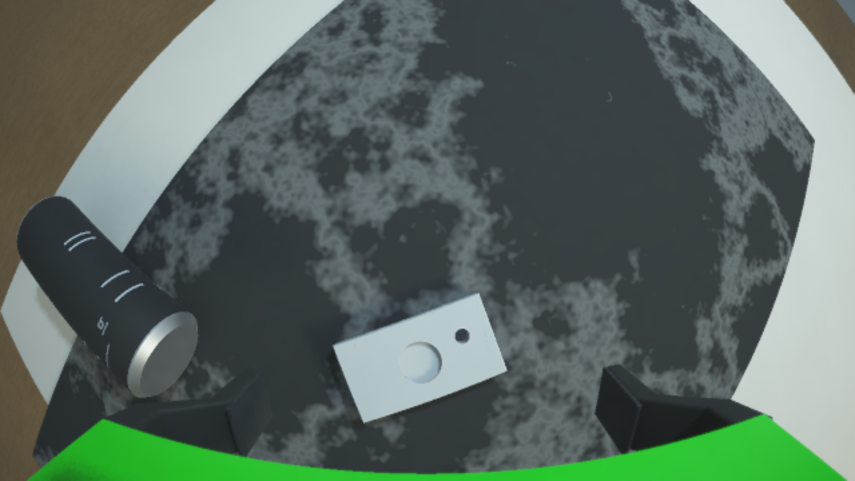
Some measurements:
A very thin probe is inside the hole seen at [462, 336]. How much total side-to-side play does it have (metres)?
0.007

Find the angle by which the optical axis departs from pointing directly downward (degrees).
8

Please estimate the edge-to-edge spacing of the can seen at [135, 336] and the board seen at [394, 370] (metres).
0.073

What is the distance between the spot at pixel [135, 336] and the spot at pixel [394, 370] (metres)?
0.122

